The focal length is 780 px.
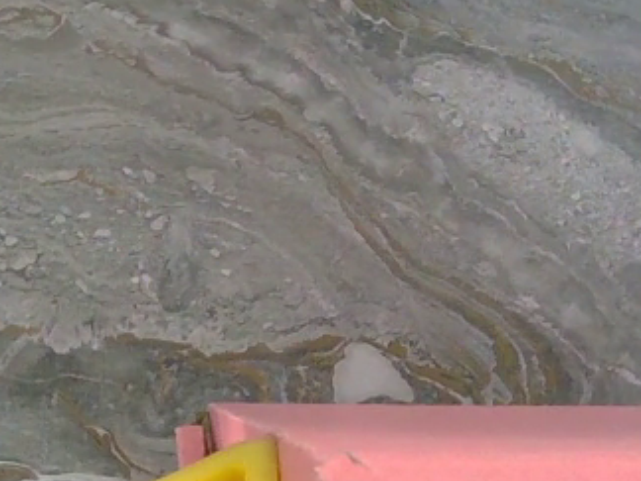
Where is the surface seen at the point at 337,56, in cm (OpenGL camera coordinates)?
(0.6, 6.5, -27.3)

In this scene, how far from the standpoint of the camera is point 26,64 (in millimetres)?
240

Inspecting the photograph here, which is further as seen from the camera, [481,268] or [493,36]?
[493,36]

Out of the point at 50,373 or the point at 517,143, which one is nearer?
the point at 50,373

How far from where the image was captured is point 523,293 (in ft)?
0.773

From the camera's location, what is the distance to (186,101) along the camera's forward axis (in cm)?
24.6

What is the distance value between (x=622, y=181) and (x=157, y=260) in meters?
0.160

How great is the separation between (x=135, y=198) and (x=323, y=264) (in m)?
0.058

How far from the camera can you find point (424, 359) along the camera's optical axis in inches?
8.51

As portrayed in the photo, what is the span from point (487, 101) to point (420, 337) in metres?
0.100

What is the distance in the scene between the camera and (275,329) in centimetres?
21.0

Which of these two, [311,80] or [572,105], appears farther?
[572,105]

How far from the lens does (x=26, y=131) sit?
0.743 ft

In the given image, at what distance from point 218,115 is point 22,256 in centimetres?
7.7

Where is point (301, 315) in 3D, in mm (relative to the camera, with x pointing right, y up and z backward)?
(-5, -20, -214)

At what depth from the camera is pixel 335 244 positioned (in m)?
0.230

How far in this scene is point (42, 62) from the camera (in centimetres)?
24.2

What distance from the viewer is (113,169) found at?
226 millimetres

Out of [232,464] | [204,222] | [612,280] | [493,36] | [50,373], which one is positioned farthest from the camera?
[493,36]

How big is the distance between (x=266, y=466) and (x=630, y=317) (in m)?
0.184

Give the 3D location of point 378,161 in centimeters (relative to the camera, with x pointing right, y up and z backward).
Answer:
(1.8, 2.6, -25.1)

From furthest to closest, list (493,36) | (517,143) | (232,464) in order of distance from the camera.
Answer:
(493,36) → (517,143) → (232,464)

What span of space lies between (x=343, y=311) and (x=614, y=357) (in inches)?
3.16
